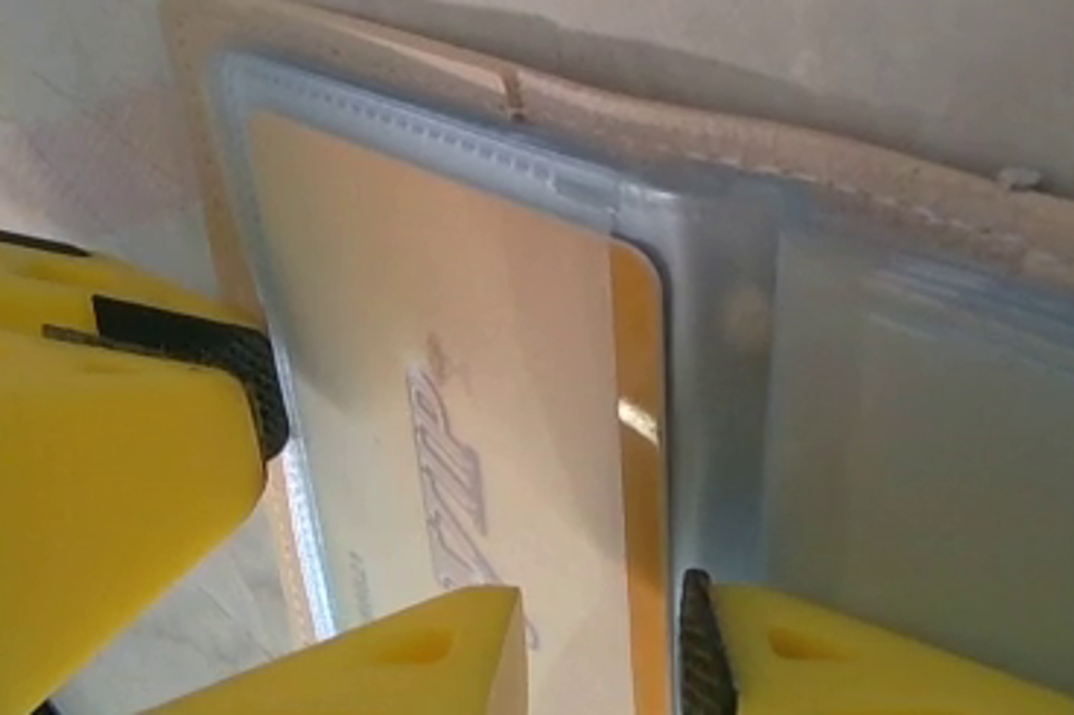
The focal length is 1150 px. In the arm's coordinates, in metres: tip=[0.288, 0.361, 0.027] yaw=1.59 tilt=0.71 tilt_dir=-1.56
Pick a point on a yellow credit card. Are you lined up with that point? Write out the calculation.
Yellow credit card: pixel (462, 386)
Spot straight below the gripper: (662, 595)
Error right in the picture ≈ -0.024 m
Error up in the picture ≈ 0.010 m
Picture right, in the arm's axes = (cos(yaw), sin(yaw)) = (cos(1.59), sin(1.59)) = (-0.019, 1.000)
Picture up, in the arm's axes = (-sin(yaw), cos(yaw)) = (-1.000, -0.019)
Move = error right × picture right + error up × picture up = -0.024 × (-0.019, 1.000) + 0.010 × (-1.000, -0.019) = (-0.010, -0.024) m
New position = tip + move = (0.288, 0.361) + (-0.010, -0.024) = (0.278, 0.337) m
Length of the move = √((-0.010)² + (-0.024)²) = 0.026 m
Lined up (within 0.02 m)? 0.026 ≥ 0.02, so no
